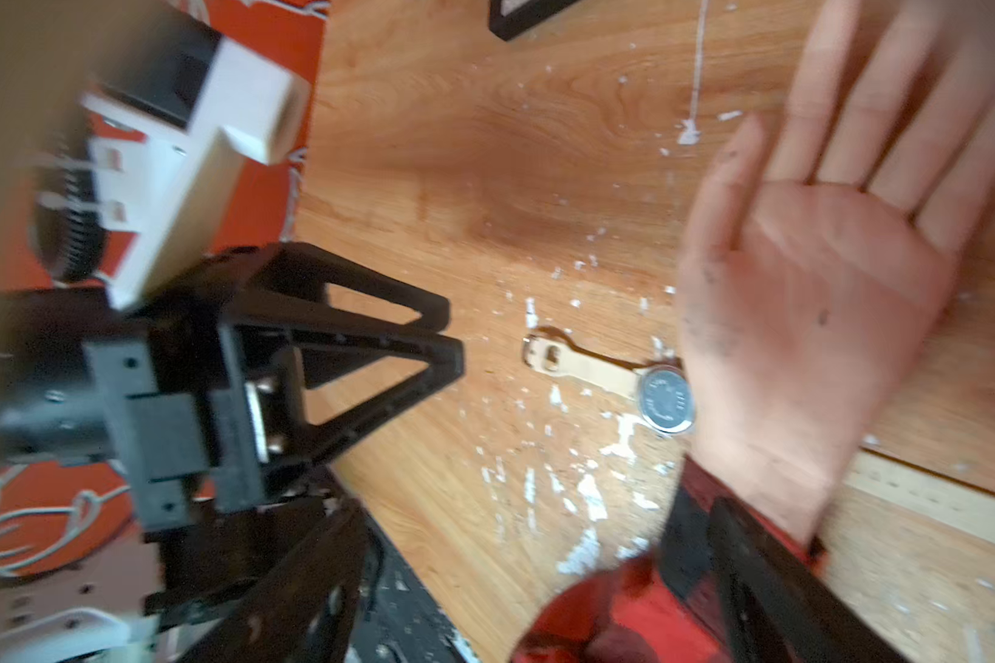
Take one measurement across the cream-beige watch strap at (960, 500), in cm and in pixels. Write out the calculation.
True span ≈ 1.5 cm
Edge pixels: (951, 526), (967, 485)
Apparent span = √((967 − 951)² + (526 − 485)²) = 44 px
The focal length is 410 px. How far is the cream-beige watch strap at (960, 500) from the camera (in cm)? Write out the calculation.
Distance from the camera = focal length × true span ÷ apparent span = 410 × 1.5 ÷ 44 = 14.0 cm
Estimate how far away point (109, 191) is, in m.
0.13
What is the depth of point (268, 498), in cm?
13.1
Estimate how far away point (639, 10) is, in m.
0.24
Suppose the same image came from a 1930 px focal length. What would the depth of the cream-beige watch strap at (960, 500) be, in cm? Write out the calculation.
Distance from the camera = focal length × true span ÷ apparent span = 1930 × 1.5 ÷ 44 = 65.8 cm
